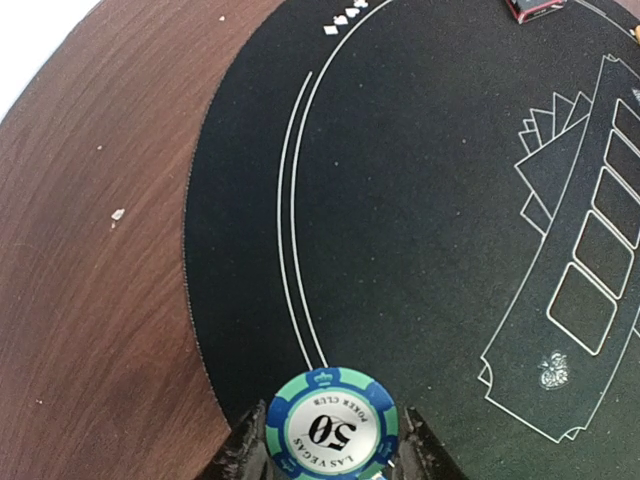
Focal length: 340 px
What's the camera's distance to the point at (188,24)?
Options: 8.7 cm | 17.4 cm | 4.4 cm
17.4 cm
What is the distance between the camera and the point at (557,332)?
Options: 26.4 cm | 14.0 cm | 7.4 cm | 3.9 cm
14.0 cm
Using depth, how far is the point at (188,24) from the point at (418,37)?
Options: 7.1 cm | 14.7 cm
14.7 cm
